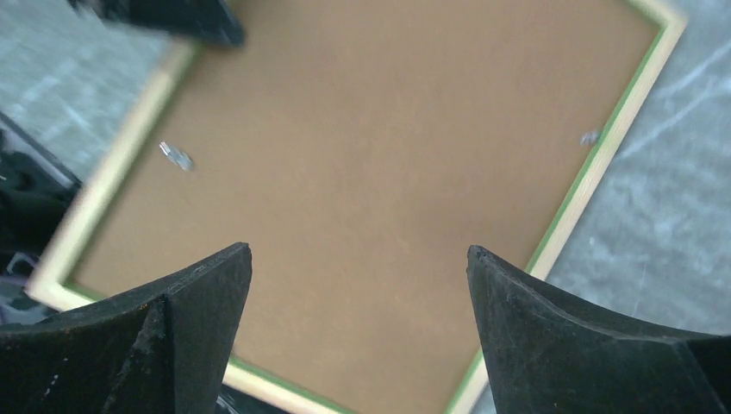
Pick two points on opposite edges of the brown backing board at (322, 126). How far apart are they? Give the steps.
True span ≈ 30.3 cm
Endpoints: (202, 58), (535, 247)
Span in the image = sqrt((535 - 202)^2 + (247 - 58)^2) = 383 px
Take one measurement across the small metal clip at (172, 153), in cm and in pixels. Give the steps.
True span ≈ 2.7 cm
Endpoints: (159, 144), (192, 167)
Span in the image = sqrt((192 - 159)^2 + (167 - 144)^2) = 40 px
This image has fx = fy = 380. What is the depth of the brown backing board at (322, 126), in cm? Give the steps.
Distance = focal length * true span / span in the image = 380 * 30.3 / 383 = 30.1 cm
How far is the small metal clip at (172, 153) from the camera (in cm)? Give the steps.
Distance = focal length * true span / span in the image = 380 * 2.7 / 40 = 25.6 cm
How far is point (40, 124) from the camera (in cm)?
43.3
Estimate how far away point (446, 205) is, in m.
0.303
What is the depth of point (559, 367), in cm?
7.4
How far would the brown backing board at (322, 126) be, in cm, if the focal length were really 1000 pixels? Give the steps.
Distance = focal length * true span / span in the image = 1000 * 30.3 / 383 = 79.1 cm
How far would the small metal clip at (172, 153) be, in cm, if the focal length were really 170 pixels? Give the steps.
Distance = focal length * true span / span in the image = 170 * 2.7 / 40 = 11.5 cm
